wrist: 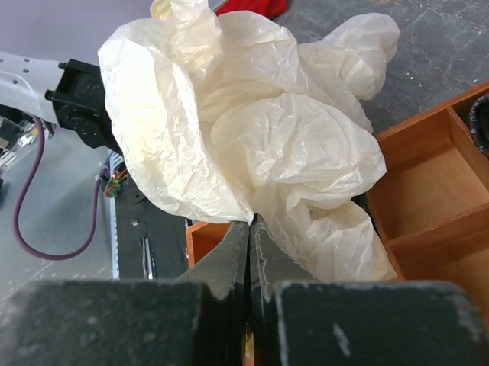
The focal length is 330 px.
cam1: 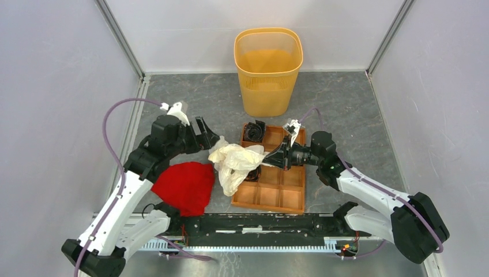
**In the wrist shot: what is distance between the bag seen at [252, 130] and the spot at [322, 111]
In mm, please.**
38 millimetres

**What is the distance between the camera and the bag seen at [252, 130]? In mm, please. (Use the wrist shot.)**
153 millimetres

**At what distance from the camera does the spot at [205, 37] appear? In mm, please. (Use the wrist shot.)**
156 millimetres

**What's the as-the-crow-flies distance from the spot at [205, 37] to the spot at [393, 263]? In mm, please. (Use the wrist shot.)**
186 millimetres

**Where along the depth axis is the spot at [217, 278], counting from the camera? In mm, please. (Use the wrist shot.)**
78 millimetres

